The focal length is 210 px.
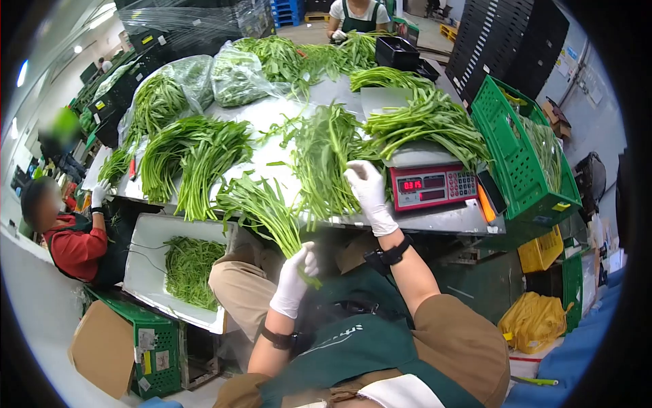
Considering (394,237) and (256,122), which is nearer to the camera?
(394,237)

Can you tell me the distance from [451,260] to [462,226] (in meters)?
0.920

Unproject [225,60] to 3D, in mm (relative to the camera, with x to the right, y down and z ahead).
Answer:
(-438, -688, 783)

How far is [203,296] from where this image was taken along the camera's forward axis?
2.935 feet

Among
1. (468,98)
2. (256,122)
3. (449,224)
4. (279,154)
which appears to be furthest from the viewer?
(468,98)

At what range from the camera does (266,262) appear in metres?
1.036

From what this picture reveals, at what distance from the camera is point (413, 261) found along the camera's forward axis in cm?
37.7

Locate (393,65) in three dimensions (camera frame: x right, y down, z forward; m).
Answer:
(0.353, -0.610, 0.743)

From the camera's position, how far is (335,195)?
53.8 centimetres

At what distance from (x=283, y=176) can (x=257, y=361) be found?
0.491 m

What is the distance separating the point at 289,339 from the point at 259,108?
0.787 metres

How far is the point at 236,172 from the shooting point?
652 mm

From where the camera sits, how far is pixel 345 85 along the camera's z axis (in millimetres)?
796

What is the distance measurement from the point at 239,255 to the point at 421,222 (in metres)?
0.614

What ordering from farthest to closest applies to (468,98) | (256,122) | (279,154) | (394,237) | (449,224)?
(468,98)
(256,122)
(279,154)
(449,224)
(394,237)

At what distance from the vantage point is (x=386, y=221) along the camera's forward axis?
40.9 cm

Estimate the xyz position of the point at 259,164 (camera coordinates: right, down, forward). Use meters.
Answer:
(-0.173, -0.115, 0.636)

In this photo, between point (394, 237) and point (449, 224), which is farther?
point (449, 224)

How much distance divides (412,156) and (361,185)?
7.14 inches

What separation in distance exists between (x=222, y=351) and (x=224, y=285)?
85.0 centimetres

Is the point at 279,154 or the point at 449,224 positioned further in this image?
the point at 279,154

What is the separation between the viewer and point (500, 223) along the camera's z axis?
48.3 centimetres

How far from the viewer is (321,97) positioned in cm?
76.7
